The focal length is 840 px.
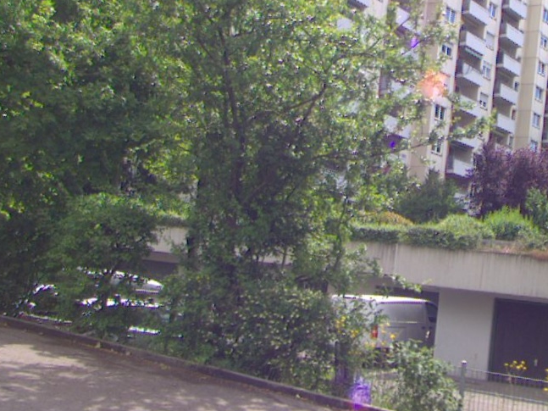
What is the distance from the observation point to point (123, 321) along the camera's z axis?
10.5 meters

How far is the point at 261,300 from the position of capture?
8620 millimetres

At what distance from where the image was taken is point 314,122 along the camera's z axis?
932 centimetres

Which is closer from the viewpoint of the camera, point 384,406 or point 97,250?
point 384,406

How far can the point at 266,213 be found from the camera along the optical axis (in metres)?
10.00

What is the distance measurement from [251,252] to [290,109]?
1916mm

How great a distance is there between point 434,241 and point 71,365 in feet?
49.1

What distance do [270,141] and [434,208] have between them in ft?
150

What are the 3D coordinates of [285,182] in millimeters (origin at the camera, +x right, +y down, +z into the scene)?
(153, -252, 9728)

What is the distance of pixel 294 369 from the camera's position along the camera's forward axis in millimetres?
8372

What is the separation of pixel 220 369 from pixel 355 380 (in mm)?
1411

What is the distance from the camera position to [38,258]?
12.2 m

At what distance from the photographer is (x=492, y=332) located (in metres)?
21.5

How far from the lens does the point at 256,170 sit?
10081mm

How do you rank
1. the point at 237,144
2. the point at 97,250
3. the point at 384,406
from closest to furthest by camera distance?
1. the point at 384,406
2. the point at 237,144
3. the point at 97,250

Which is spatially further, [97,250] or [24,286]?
[24,286]

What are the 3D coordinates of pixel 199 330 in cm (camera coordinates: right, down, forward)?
(-85, 140, 972)

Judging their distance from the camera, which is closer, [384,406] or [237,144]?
[384,406]

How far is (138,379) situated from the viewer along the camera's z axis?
8.05m

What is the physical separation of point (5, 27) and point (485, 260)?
14.0m

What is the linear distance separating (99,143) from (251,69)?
9.84ft

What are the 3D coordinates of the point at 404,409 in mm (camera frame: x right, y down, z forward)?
(1271, 1917, 7964)

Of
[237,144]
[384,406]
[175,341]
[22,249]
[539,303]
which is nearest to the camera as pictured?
[384,406]
